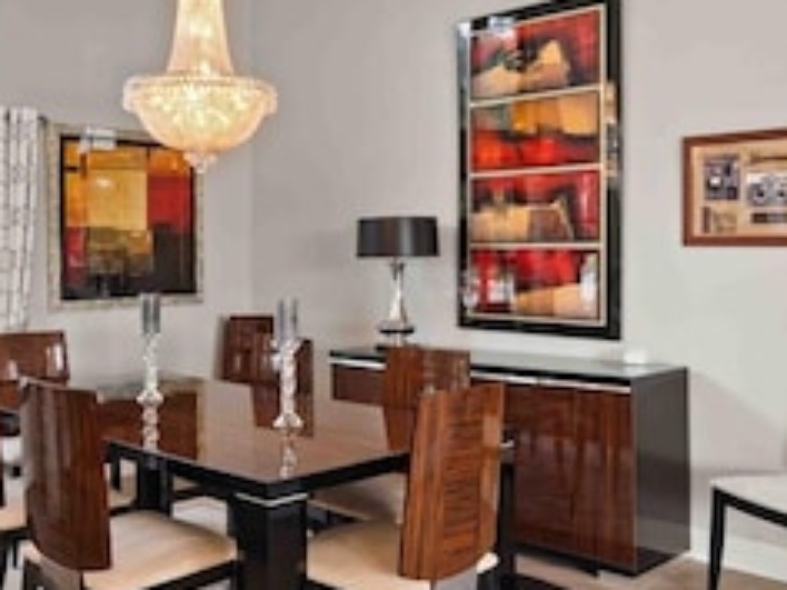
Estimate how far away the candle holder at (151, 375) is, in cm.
339.3
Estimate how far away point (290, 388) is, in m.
3.014
